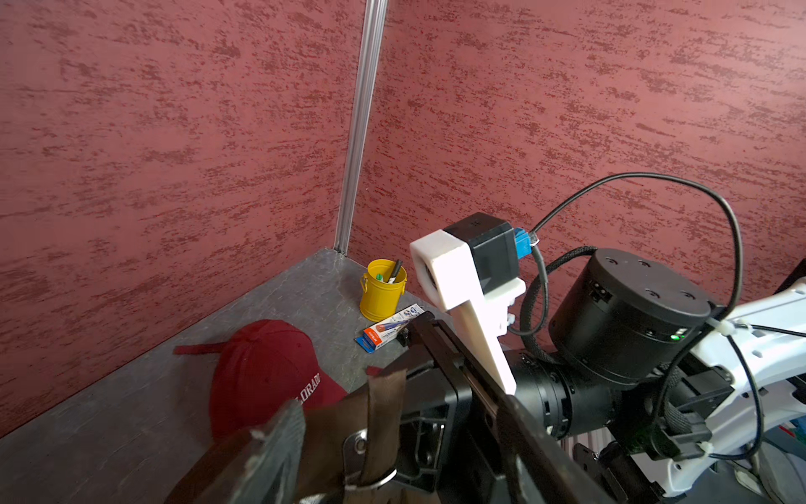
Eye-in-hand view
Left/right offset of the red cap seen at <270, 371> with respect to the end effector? 0.190 meters to the left.
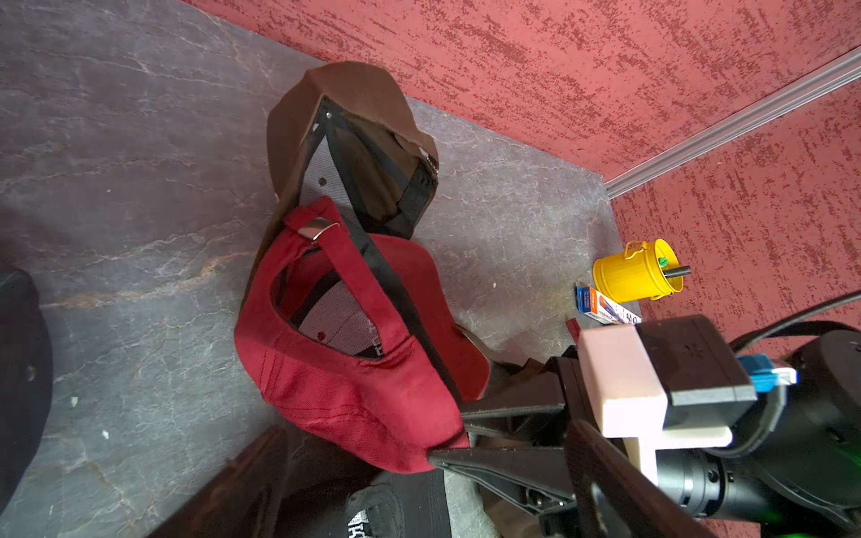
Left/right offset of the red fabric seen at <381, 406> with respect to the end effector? 0.025 meters to the left.
